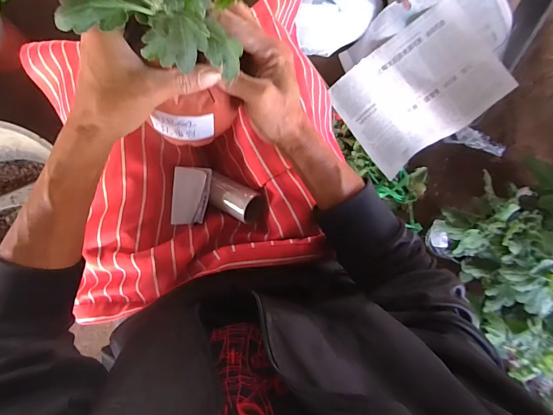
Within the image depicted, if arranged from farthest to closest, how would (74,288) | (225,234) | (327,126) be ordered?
(327,126)
(225,234)
(74,288)

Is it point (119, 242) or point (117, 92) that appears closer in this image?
point (117, 92)

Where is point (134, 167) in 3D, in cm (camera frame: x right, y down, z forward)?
(-17.7, -5.0, 41.3)

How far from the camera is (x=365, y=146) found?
2.818 ft

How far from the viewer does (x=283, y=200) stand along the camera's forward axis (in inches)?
17.22

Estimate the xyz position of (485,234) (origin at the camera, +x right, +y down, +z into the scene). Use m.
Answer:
(0.392, 0.050, 0.663)

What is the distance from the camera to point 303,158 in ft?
1.185

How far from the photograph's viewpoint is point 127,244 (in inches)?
16.82

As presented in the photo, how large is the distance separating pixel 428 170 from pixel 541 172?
0.229 m

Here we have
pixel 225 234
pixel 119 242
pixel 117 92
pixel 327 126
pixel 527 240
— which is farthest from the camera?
pixel 527 240

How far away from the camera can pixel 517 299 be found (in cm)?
67.4

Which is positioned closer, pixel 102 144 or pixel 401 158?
pixel 102 144

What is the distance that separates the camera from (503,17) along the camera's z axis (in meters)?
0.837

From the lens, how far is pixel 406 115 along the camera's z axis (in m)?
0.859

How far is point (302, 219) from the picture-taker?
0.438 metres

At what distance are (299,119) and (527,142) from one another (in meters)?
0.859

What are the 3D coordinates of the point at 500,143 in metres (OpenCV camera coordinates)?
(0.580, -0.167, 0.917)

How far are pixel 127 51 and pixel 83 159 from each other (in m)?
0.099

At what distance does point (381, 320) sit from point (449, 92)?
0.717m

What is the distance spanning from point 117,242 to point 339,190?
0.937 ft

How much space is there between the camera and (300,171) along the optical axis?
0.376 metres

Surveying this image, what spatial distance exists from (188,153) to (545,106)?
960 millimetres

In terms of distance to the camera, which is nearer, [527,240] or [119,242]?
[119,242]
